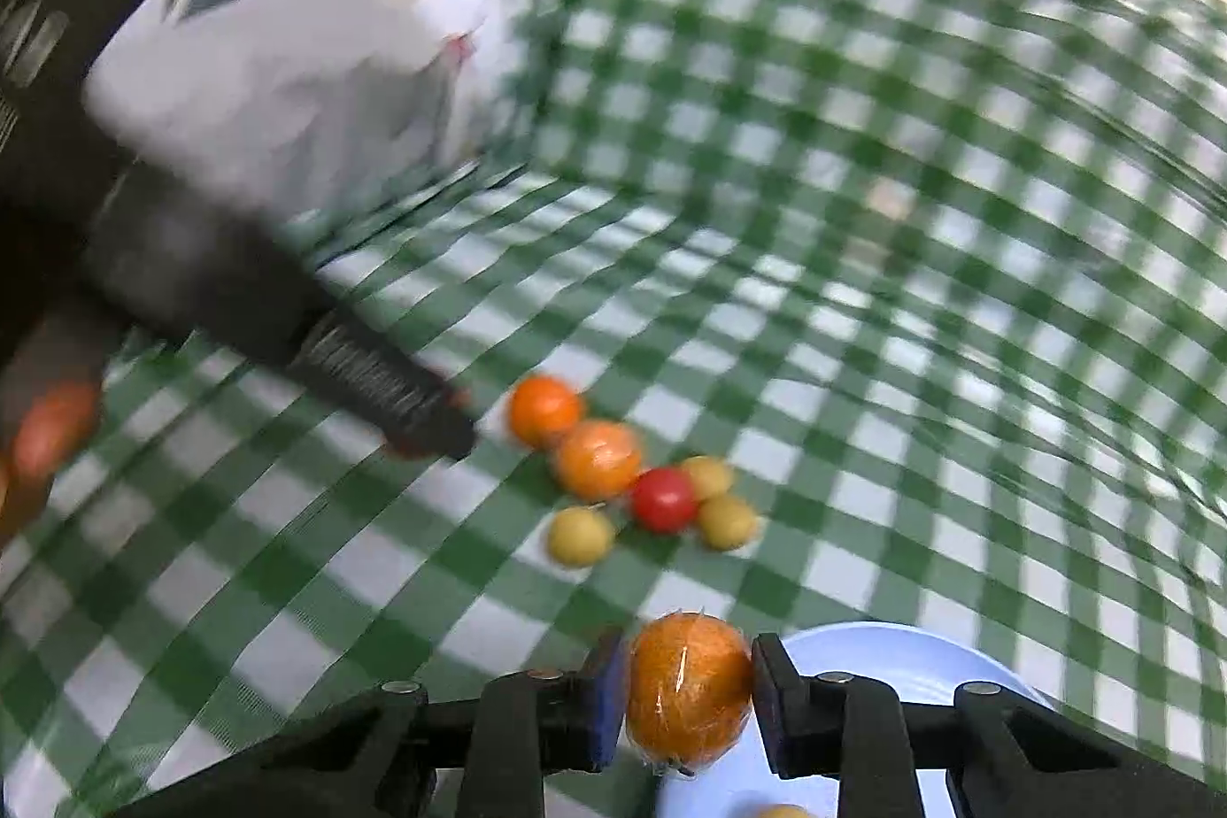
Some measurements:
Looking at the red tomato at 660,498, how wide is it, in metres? 0.030m
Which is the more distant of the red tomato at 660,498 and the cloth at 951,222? the cloth
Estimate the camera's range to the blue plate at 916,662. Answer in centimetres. 27.2cm
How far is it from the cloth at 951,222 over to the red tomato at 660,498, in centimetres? 37.5cm
